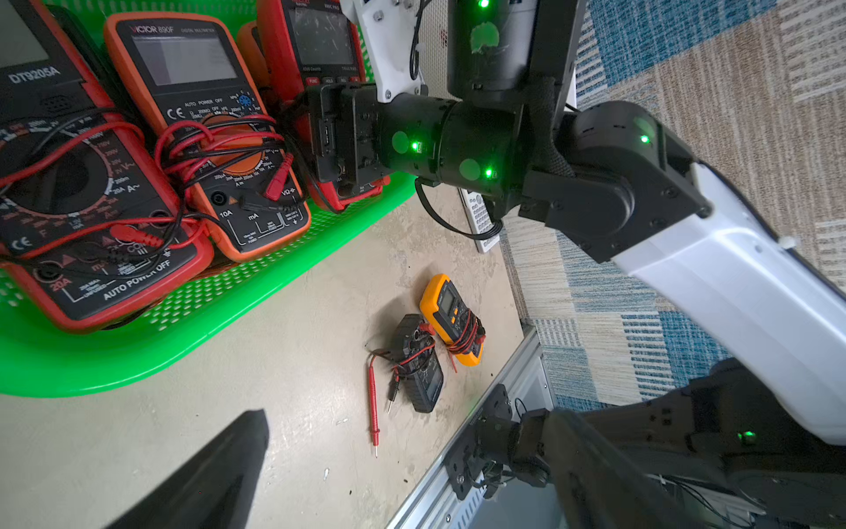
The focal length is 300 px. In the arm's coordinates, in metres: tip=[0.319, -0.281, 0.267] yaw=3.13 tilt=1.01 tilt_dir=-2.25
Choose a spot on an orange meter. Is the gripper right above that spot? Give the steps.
Orange meter: pixel (196, 64)
Where the gripper would land: (215, 371)
Gap right in the picture ≈ -0.062 m
Gap up in the picture ≈ 0.203 m
Picture right, in the arm's axes = (cos(yaw), sin(yaw)) = (cos(3.13), sin(3.13)) = (-1.000, 0.012)
Picture up, in the arm's axes = (-sin(yaw), cos(yaw)) = (-0.012, -1.000)
Move = gap right × picture right + gap up × picture up = -0.062 × (-1.000, 0.012) + 0.203 × (-0.012, -1.000) = (0.060, -0.204) m
New position = tip + move = (0.319, -0.281) + (0.060, -0.204) = (0.379, -0.485) m
Length of the move = √(0.060² + (-0.204)²) = 0.213 m
Lined up (within 0.02 m)? 0.213 ≥ 0.02, so no
